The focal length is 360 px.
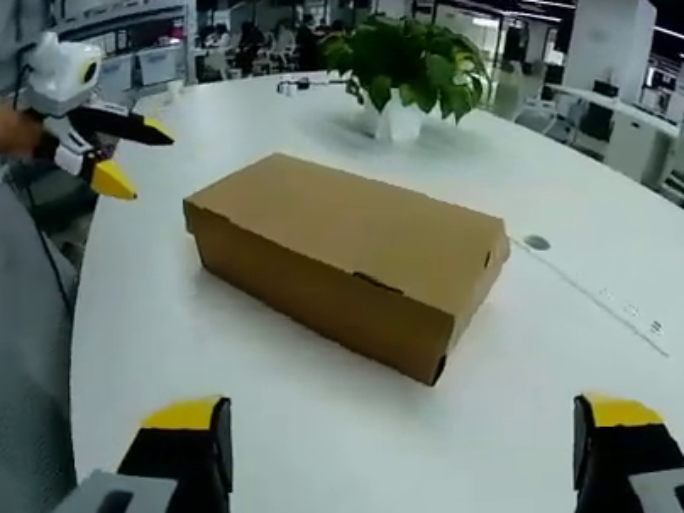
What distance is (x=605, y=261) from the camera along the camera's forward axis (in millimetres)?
415

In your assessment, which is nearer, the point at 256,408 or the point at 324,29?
the point at 256,408

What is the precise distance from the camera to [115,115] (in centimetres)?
32.3

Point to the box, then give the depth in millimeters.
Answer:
(351,259), 271 millimeters

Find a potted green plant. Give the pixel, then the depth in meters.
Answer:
(402,75), 0.644 meters

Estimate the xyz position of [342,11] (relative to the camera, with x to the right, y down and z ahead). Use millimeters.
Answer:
(-169, -4538, 5520)

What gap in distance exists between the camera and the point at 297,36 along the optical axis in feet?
17.788

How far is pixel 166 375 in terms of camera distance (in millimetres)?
285

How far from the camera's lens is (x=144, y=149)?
765 mm

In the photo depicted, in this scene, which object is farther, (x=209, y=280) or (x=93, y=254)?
(x=93, y=254)

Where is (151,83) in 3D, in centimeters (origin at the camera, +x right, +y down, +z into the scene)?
(-131.8, -110.6, 193.3)

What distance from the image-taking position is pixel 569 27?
3.970m

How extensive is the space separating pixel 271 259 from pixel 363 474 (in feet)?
0.620

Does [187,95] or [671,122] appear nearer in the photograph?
[187,95]

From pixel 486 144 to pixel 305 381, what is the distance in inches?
29.68

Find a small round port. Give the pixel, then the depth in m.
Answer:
[537,242], 0.454 m

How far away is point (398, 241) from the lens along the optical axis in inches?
11.45

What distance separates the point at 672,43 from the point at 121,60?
7.316 m

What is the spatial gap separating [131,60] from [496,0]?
19.593 feet

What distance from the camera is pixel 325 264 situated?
26.8 cm
